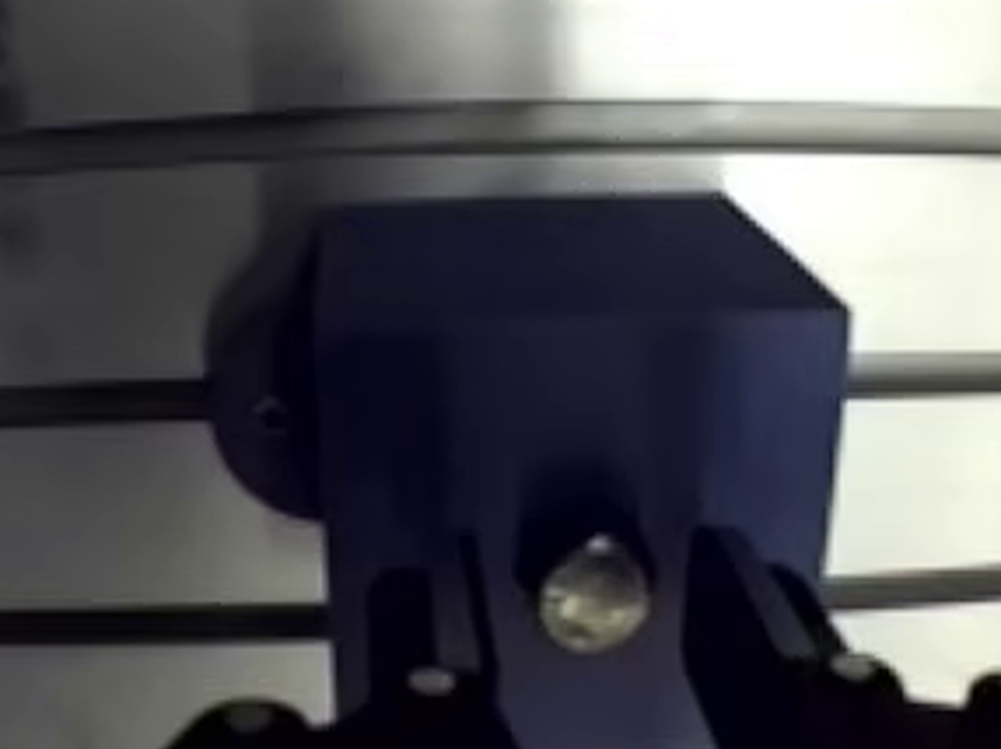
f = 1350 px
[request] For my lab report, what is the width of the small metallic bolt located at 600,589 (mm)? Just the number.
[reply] 16
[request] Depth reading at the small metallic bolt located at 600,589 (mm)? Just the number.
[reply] 182
